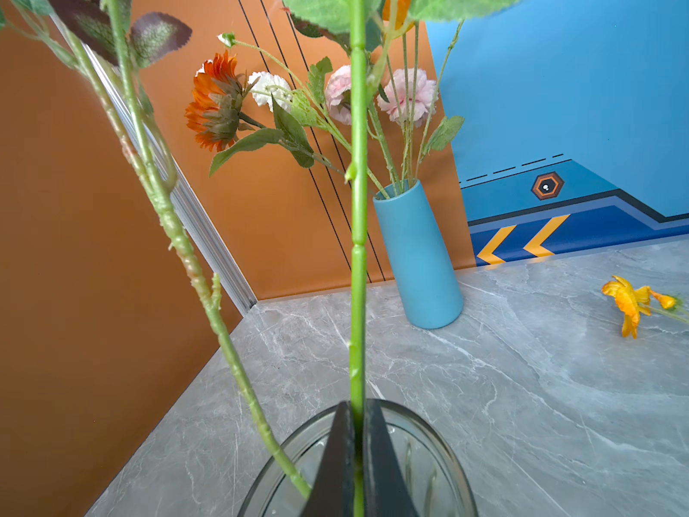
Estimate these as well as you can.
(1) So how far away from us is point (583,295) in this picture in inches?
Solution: 15.7 in.
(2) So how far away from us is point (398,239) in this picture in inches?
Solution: 16.1 in.
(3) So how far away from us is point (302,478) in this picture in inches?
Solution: 5.4 in.
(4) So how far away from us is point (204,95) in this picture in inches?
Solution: 11.5 in.
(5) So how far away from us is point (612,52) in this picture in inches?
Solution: 14.4 in.
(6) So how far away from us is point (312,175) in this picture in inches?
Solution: 23.7 in.
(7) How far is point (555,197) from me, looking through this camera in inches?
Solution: 18.7 in.
